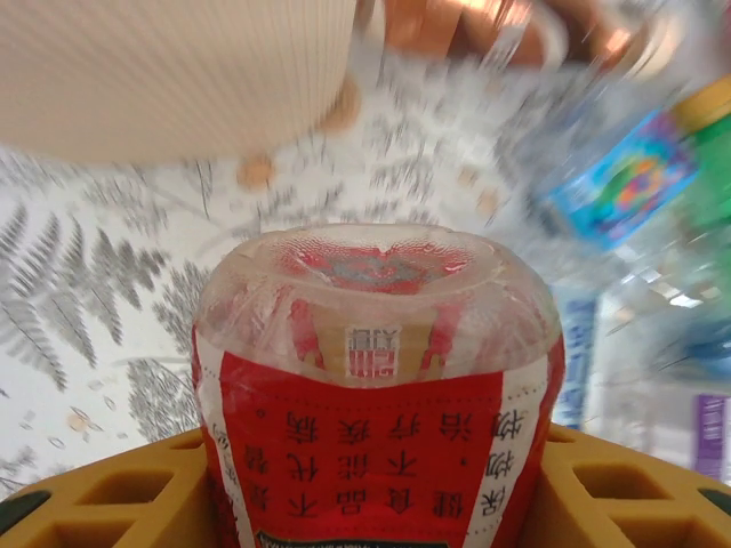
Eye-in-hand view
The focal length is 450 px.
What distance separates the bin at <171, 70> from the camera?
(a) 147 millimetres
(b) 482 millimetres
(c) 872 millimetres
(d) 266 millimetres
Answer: a
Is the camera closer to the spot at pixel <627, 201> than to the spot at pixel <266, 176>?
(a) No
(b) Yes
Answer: b
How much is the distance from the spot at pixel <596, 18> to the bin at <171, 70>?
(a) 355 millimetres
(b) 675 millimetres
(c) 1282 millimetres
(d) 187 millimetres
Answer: d
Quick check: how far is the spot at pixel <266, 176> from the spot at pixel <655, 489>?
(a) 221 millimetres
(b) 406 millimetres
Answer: a
